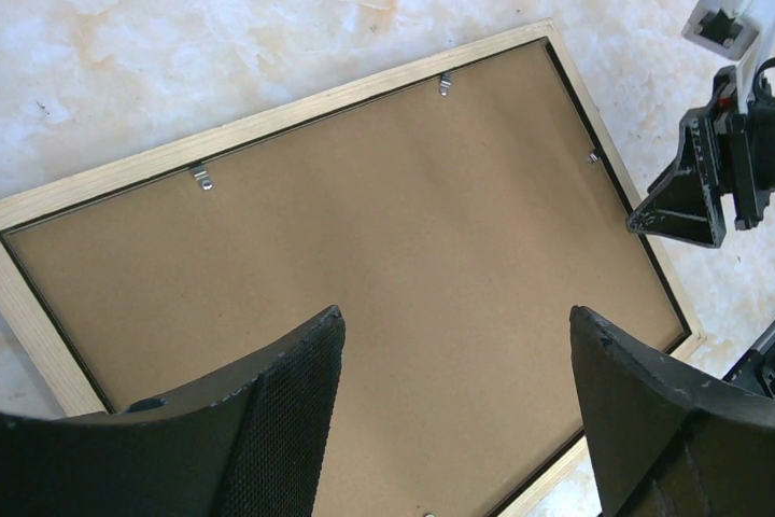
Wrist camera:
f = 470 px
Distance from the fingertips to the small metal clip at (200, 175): 233 mm.
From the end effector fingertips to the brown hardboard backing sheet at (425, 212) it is 218 mm.
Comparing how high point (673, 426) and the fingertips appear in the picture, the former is lower.
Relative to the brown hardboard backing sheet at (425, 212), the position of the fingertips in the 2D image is lower.
